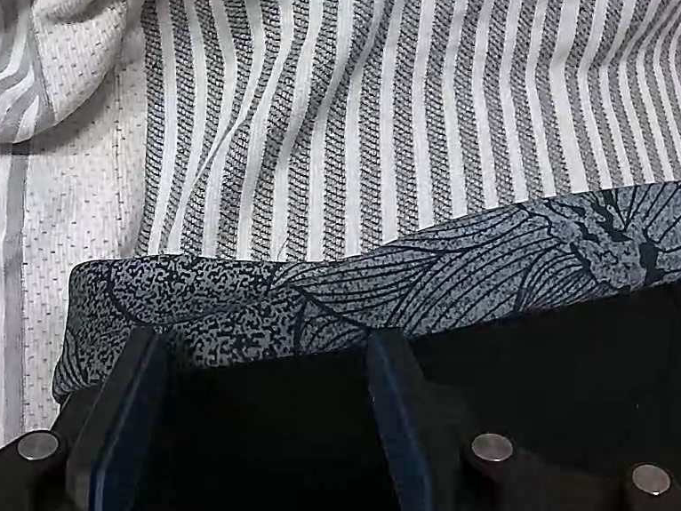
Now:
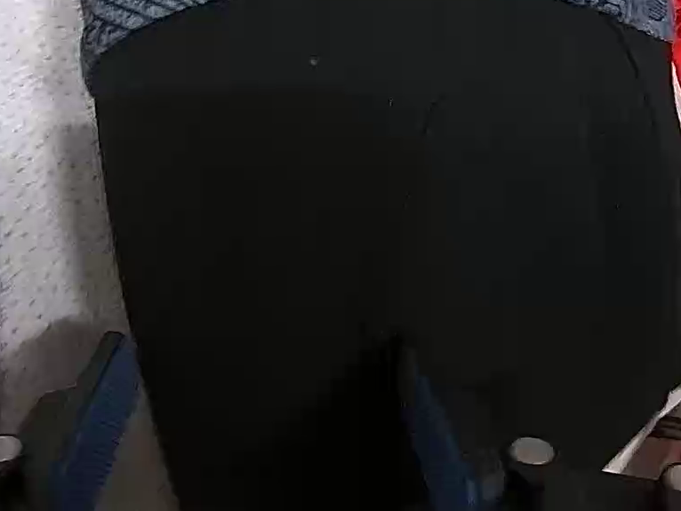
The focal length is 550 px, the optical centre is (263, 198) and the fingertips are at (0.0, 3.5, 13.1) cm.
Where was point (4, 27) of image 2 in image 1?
[45, 344]
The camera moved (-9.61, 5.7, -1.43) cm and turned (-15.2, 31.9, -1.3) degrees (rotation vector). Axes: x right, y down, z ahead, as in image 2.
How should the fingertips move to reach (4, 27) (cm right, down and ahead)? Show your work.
Same point in image 1: (45, 344)
Lens distortion: large, but it has little effect on this depth
Without the rotation = (45, 344) rotated by (15.2, -31.9, 1.3) degrees = (-458, 215)
Parallax in x = -458 - 4 = -462 px
Pixels from centre = -458 - 263 = -721 px
Depth = (focal length * move right - pixels from centre * move ahead) / parallax = (550 * (-9.61) - (-721) * (-1.43)) / (-462) = (-5285.5 - 1031.03) / (-462) = -6316.53 / (-462) = 13.7 cm
Right of the camera: about -7.3 cm
Down from the camera: about -4.8 cm
From the fingertips = (right, down, depth) - fingertips = (-7.3, -4.8, 13.7) - (0.0, 3.5, 13.1) = (-7.3, -8.3, 0.6) cm
Between the fingers? no
